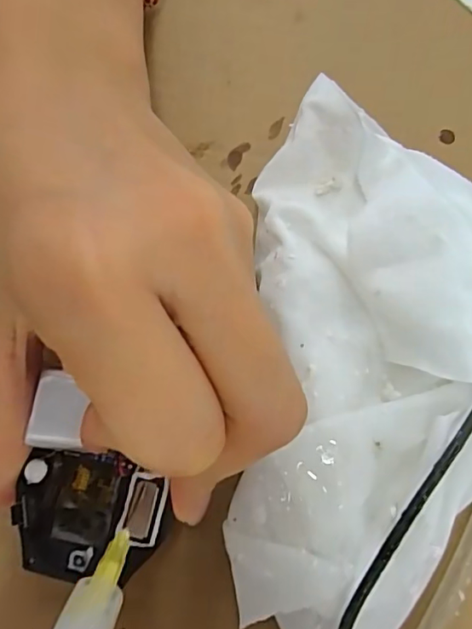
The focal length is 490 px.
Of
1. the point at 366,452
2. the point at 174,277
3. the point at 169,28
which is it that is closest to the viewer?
the point at 174,277

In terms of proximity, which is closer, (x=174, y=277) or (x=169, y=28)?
(x=174, y=277)

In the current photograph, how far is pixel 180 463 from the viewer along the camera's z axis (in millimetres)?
104

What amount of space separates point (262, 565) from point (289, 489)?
0.063 ft

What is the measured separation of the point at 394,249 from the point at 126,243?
7.4 cm

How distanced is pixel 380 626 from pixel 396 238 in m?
0.10

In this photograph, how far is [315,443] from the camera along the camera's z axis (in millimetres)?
133

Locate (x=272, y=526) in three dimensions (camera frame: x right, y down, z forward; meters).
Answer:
(0.011, 0.053, 0.138)

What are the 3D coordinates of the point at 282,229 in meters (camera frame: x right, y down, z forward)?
(0.014, -0.026, 0.141)

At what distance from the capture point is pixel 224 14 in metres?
0.18

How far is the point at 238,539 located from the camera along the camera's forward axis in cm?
14.1

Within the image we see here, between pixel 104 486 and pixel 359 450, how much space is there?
69 millimetres

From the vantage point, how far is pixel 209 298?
0.10 meters

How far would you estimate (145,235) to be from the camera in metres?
0.09

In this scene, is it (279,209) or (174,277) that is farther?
(279,209)

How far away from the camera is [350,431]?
0.434 feet

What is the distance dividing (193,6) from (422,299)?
146 mm

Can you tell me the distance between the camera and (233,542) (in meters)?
0.14

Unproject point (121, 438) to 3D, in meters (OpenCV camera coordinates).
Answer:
(-0.020, 0.022, 0.101)

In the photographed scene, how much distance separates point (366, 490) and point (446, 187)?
85 mm

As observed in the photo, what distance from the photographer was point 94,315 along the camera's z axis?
0.09 meters

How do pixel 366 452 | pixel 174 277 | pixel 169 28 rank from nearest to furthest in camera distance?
1. pixel 174 277
2. pixel 366 452
3. pixel 169 28
